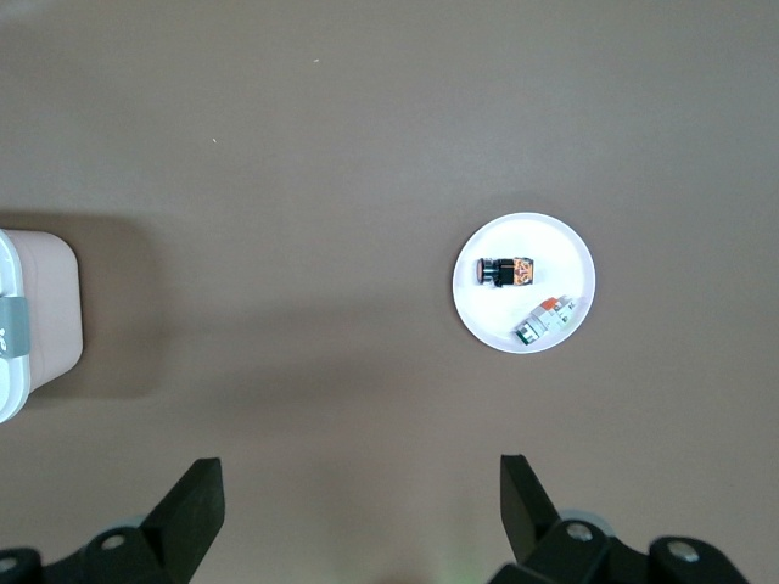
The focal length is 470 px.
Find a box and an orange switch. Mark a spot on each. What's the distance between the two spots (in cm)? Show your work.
Box: pixel (37, 305), depth: about 53.8 cm
Orange switch: pixel (505, 270), depth: about 60.1 cm
Offset in the image plane: about 55.6 cm
Depth offset = 60.1 - 53.8 = 6.3 cm
Straight-line distance = sqrt(offset in the image plane^2 + depth offset^2) = sqrt(55.6^2 + 6.3^2) = 56.0 cm
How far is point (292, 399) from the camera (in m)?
0.661
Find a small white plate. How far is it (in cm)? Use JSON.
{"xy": [548, 237], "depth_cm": 61.7}
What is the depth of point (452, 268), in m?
0.631
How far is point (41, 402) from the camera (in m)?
0.671
